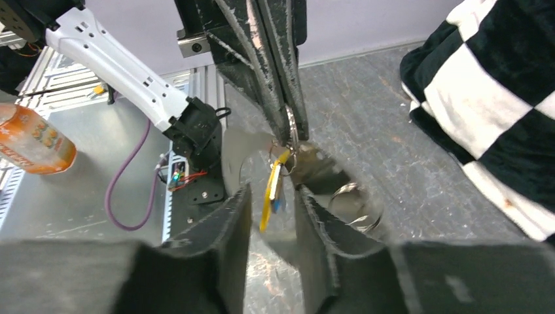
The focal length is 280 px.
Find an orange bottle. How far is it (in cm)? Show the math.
Location: (37, 148)
Edge pixels: (15, 164), (45, 120)
Apparent size = √((45 − 15)² + (164 − 120)²) = 53 px
Actual size ≈ 10.4 cm
Depth = focal length × actual size / apparent size = 280 × 10.4 / 53 = 54.9 cm
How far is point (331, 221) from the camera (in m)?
0.093
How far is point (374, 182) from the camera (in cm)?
50.9
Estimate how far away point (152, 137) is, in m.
0.637
